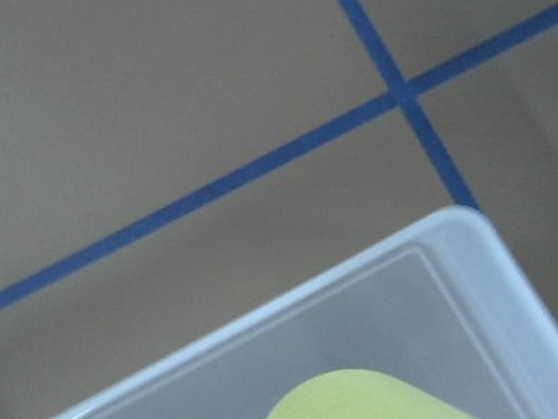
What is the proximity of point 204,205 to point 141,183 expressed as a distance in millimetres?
39

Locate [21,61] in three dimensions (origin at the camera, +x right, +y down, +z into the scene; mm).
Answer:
(-152, -88, 372)

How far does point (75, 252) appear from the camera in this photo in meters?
0.366

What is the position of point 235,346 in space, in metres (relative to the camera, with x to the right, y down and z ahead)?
(-0.024, 0.074, 0.357)

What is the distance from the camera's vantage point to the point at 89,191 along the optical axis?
36.6 cm

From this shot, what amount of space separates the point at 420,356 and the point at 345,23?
18.2 centimetres

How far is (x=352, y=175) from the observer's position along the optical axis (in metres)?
0.357

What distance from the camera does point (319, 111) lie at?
0.359 metres

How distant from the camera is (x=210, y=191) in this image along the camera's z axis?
361 millimetres

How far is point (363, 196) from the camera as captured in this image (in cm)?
35.6

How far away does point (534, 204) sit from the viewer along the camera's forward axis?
350mm

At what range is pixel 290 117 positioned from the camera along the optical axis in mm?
360

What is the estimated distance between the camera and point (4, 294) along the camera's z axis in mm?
367

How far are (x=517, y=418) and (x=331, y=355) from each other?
9.7 centimetres

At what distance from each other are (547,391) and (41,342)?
26.9cm

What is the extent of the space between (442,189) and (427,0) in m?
0.102

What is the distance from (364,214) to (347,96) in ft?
0.212

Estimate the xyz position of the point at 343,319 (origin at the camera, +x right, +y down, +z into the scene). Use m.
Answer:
(0.034, 0.058, 0.354)
